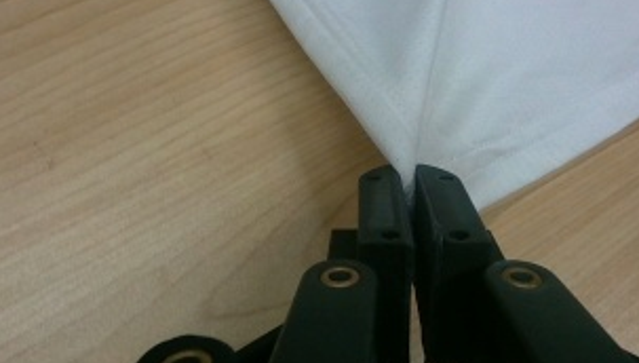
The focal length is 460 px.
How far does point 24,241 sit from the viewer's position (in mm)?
125

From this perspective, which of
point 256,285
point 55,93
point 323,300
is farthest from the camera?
point 55,93

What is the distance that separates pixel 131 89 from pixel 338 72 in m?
0.07

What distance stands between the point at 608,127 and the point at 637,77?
0.099ft

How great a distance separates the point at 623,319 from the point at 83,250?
0.493ft

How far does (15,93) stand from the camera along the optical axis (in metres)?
0.15

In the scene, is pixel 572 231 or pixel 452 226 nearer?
pixel 452 226

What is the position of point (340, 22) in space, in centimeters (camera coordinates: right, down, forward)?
(0.7, -5.3, 15.2)

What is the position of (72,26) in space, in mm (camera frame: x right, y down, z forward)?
(-82, -52, 161)

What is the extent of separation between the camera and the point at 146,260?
0.12 meters

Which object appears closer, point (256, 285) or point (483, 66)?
point (256, 285)

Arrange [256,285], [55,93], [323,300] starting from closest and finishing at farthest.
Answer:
[323,300] < [256,285] < [55,93]

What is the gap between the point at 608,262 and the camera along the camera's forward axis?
5.14 inches

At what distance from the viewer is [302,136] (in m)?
0.14

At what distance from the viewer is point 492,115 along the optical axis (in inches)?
5.76

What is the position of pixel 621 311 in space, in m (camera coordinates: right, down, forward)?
(0.088, 0.038, 0.124)

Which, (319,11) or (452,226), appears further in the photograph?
(319,11)

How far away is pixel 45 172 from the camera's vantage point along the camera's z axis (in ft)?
0.44

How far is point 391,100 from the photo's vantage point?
13.0 cm

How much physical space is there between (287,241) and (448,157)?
0.05m

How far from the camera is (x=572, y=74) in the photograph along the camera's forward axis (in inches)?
6.31

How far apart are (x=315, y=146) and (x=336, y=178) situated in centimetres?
1.3

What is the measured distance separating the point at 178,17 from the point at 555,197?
0.14 metres
